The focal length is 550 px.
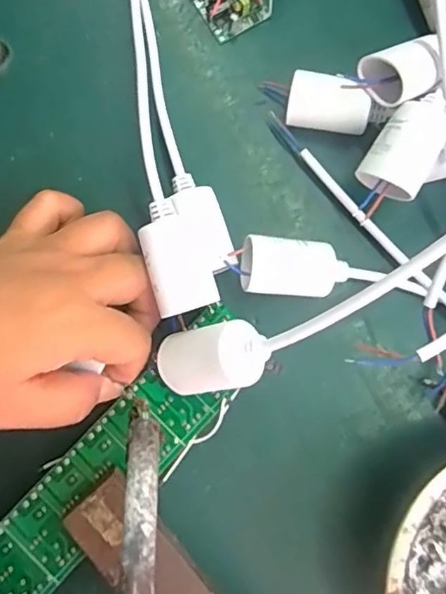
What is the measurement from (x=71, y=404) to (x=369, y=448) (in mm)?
153

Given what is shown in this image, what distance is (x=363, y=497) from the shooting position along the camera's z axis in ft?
0.958

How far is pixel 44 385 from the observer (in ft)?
0.767

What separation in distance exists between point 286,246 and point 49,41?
17.7 centimetres

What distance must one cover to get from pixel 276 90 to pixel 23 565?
0.883 feet

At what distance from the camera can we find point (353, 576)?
0.284 m

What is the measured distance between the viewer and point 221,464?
0.950 feet

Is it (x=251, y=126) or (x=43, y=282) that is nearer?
(x=43, y=282)

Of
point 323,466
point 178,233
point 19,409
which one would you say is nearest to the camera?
point 19,409

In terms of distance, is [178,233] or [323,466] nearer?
[178,233]

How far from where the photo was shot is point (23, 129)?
296 millimetres

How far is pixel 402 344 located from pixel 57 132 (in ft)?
0.721

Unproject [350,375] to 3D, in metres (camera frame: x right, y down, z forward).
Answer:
(0.068, 0.040, 0.297)

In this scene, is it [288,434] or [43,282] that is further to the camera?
[288,434]

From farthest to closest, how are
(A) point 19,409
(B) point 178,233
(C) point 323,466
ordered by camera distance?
(C) point 323,466 > (B) point 178,233 > (A) point 19,409

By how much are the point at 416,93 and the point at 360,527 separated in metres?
0.217

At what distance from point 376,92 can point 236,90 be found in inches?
3.14

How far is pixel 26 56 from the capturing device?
296 millimetres

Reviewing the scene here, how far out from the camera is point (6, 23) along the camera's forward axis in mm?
298

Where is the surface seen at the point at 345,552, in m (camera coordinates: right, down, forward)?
(0.059, 0.122, 0.285)

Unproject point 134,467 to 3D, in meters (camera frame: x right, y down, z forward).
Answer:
(-0.035, 0.067, 0.230)

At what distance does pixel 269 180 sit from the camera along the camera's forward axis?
0.300 m

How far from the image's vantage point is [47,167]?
29.3cm
